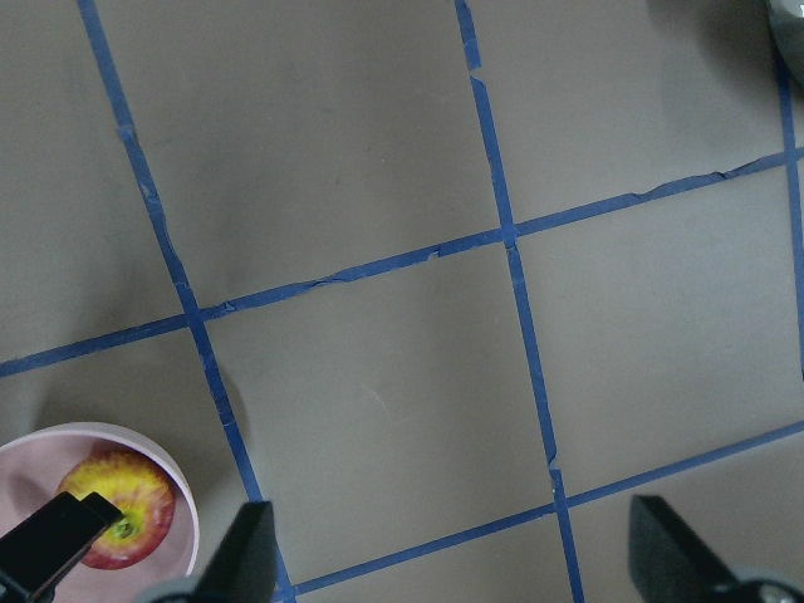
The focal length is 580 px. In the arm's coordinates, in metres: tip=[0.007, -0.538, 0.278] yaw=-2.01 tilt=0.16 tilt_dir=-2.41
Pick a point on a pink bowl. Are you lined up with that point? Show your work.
Pink bowl: at (34, 461)
Spot straight below the gripper: (368, 324)
Error right in the image ≈ -0.241 m
Error up in the image ≈ -0.090 m
Image right, in the arm's axes = (cos(yaw), sin(yaw)) = (cos(-2.01), sin(-2.01)) = (-0.425, -0.905)
Image up, in the arm's axes = (-sin(yaw), cos(yaw)) = (0.905, -0.425)
Move = error right · image right + error up · image up = -0.241 · (-0.425, -0.905) + (-0.090) · (0.905, -0.425) = (0.021, 0.256) m
Target = tip + move = (0.007, -0.538) + (0.021, 0.256) = (0.028, -0.282) m
Distance to move = √(0.021² + 0.256²) = 0.257 m
Lined up (within 0.02 m)? 0.257 ≥ 0.02, so no
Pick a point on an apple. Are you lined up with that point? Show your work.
Apple: at (123, 476)
Spot straight below the gripper: (368, 324)
Error right in the image ≈ -0.167 m
Error up in the image ≈ -0.087 m
Image right, in the arm's axes = (cos(yaw), sin(yaw)) = (cos(-2.01), sin(-2.01)) = (-0.425, -0.905)
Image up, in the arm's axes = (-sin(yaw), cos(yaw)) = (0.905, -0.425)
Move = error right · image right + error up · image up = -0.167 · (-0.425, -0.905) + (-0.087) · (0.905, -0.425) = (-0.008, 0.188) m
Target = tip + move = (0.007, -0.538) + (-0.008, 0.188) = (-0.001, -0.350) m
Distance to move = √((-0.008)² + 0.188²) = 0.188 m
Lined up (within 0.02 m)? 0.188 ≥ 0.02, so no
